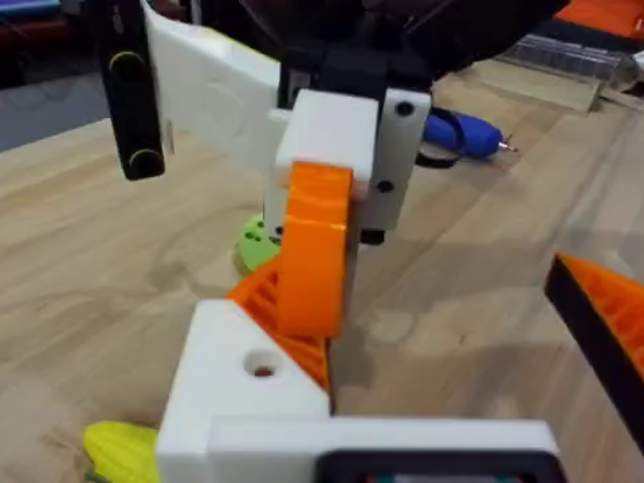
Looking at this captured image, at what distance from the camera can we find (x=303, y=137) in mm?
162

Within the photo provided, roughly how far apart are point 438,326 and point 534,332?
0.079 m

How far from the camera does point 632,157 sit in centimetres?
65.8

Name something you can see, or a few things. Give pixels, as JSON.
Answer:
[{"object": "bare white holder", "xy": [252, 380]}]

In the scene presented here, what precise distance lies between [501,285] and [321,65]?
30.2 centimetres

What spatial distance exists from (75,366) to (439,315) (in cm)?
27.6

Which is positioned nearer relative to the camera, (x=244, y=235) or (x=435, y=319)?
(x=435, y=319)

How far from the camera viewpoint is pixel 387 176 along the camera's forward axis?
22.4cm

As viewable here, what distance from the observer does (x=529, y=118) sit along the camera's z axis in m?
0.740

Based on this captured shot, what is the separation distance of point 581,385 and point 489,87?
612 mm

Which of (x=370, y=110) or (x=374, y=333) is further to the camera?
(x=374, y=333)

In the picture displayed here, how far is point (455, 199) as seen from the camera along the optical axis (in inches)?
21.48

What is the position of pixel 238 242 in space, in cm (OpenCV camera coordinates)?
(-7.9, 0.1, 45.9)

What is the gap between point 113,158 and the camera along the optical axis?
1.858ft

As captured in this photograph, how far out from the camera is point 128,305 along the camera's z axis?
387 mm

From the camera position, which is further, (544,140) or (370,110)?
(544,140)

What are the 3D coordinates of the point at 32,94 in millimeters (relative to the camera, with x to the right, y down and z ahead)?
(-830, -422, 1414)

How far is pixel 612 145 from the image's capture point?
0.685 m
